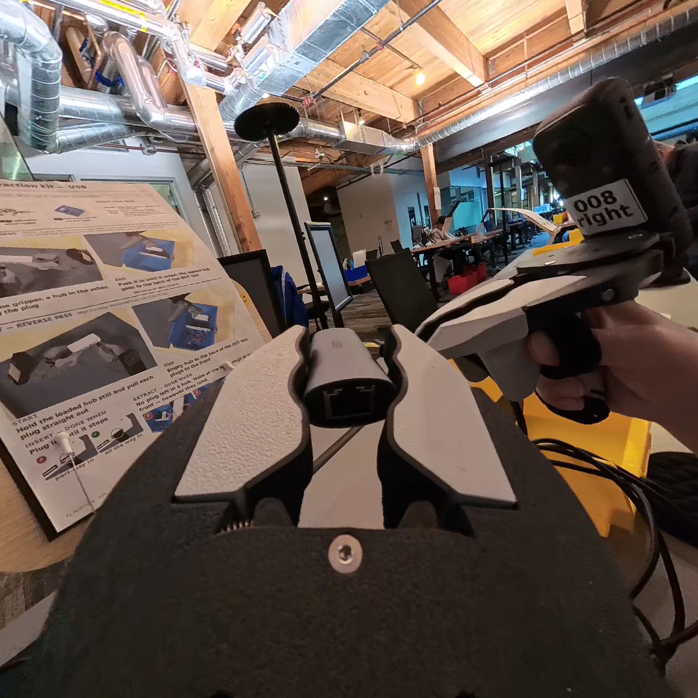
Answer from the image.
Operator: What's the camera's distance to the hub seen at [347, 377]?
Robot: 9.1 cm.
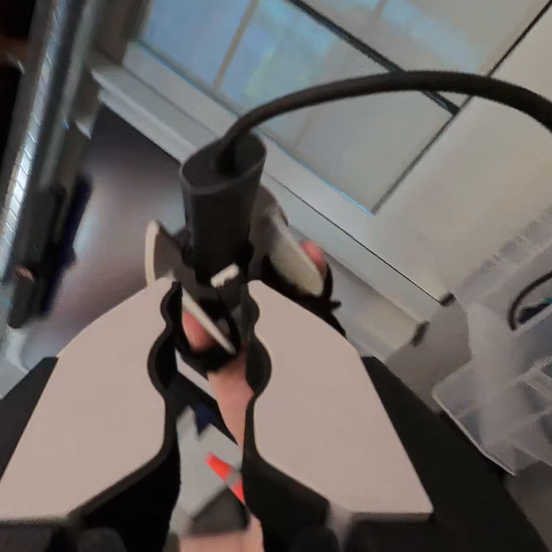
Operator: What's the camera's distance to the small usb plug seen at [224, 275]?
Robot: 22.6 cm.
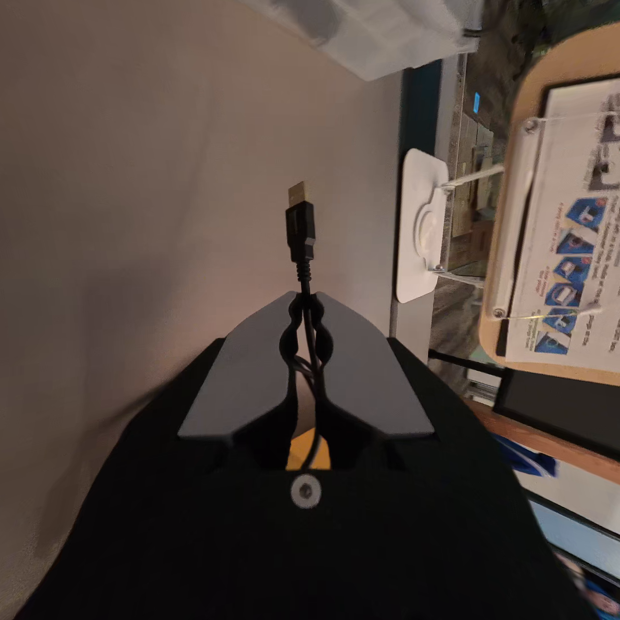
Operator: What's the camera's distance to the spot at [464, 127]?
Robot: 234.4 cm.
